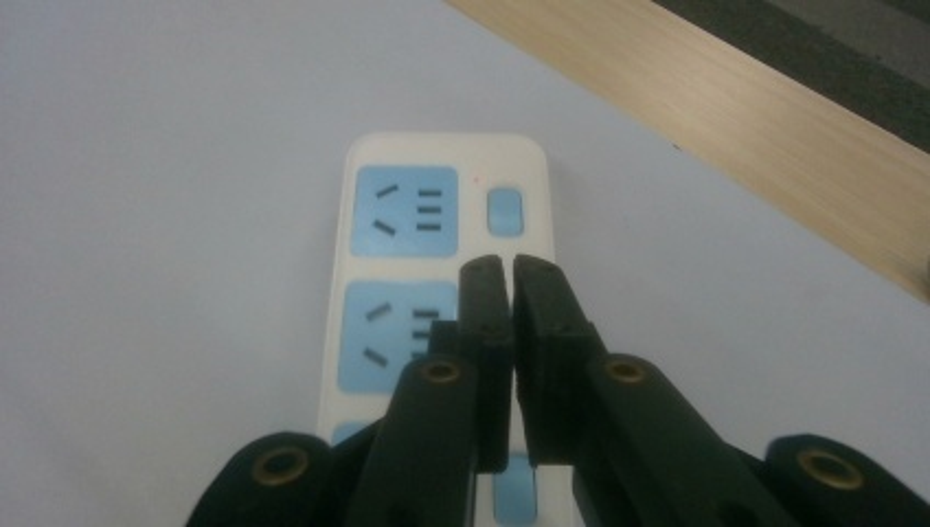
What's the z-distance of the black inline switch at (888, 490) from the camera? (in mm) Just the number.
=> not visible
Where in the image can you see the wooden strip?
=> (711, 99)
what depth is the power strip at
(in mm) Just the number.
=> 159
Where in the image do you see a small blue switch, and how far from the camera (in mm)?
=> (501, 214), 160 millimeters
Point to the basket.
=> not in view
